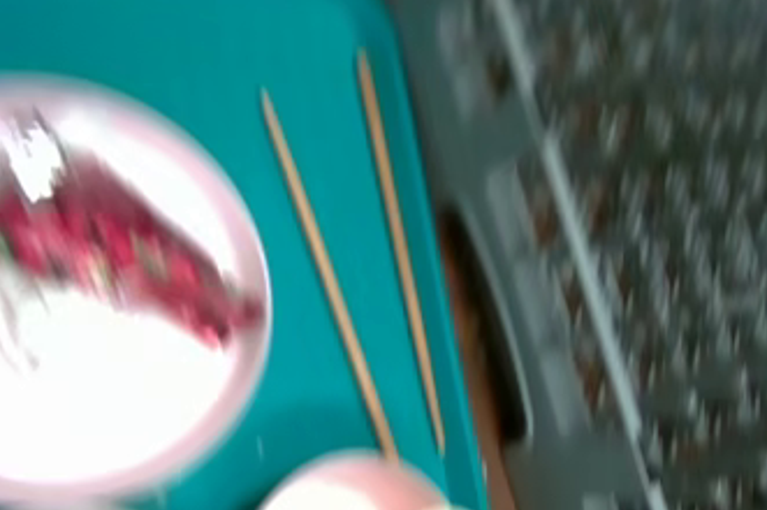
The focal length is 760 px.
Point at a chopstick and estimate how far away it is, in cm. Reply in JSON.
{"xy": [272, 121], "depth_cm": 41.4}
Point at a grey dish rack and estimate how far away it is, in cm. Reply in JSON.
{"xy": [696, 163], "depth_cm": 57.2}
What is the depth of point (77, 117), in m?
0.343
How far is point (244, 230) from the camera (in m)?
0.374
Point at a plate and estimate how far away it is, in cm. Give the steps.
Pixel: (72, 430)
Opposite edges: (18, 77), (32, 500)
Apparent size = √((32 − 18)² + (500 − 77)²) = 423 px
True size ≈ 18.4 cm
Distance = focal length × true size ÷ apparent size = 760 × 18.4 ÷ 423 = 33.1 cm
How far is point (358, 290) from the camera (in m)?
0.427
